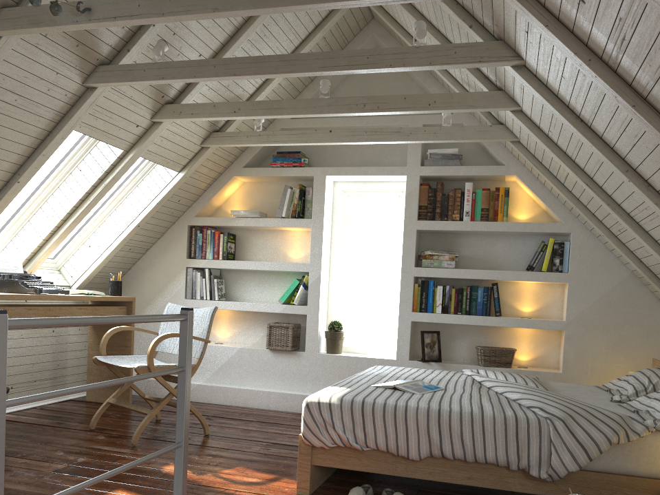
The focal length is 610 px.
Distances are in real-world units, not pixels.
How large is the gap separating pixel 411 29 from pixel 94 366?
320cm

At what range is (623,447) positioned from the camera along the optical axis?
87.8 inches

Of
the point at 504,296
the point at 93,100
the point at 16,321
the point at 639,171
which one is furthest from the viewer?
the point at 504,296

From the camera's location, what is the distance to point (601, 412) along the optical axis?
7.54ft

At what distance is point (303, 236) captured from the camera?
4819mm

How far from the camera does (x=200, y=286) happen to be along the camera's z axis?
15.8ft

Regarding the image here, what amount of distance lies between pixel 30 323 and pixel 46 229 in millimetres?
2840

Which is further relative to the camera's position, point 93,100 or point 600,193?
point 93,100

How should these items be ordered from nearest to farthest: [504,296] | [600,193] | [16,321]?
[16,321] → [600,193] → [504,296]

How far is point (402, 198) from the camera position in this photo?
185 inches

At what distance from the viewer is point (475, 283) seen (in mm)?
4410

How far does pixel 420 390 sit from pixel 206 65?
1818 millimetres

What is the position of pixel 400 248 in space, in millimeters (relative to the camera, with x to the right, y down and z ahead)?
(529, 14, 4591)

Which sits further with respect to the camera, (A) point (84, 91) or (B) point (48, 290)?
(B) point (48, 290)

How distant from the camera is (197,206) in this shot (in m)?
4.87

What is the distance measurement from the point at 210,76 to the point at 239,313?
237 cm

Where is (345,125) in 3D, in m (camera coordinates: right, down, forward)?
(0.11, -0.88, 4.59)

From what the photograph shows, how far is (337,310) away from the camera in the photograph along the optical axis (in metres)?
4.77

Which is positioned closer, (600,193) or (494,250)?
(600,193)

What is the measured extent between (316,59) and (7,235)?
7.96ft

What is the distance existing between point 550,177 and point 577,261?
70cm

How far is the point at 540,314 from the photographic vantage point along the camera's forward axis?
14.0 ft

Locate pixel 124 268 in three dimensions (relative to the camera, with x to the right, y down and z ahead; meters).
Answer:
(-1.66, 0.18, 4.94)
